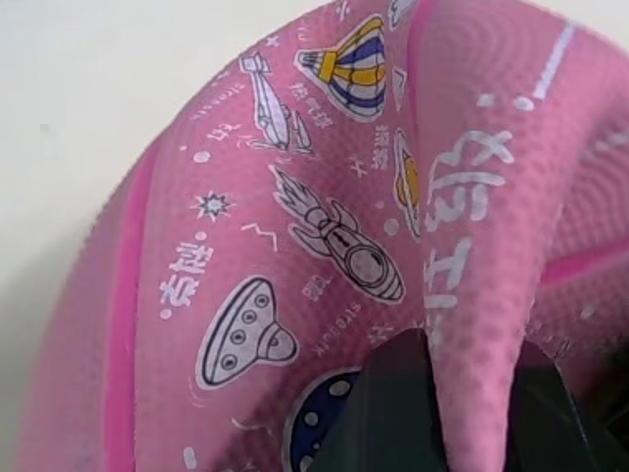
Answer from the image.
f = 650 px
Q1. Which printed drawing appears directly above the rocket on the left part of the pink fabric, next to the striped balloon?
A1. A drawing of a propeller airplane is next to the striped balloon.

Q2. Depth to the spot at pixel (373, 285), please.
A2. 11.1 centimetres

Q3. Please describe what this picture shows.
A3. The picture shows a close-up of a pink fabric item with brighter pink trim, printed with space and aircraft drawings and white lettering, in front of a pale surface, with dark shapes at the lower edge.

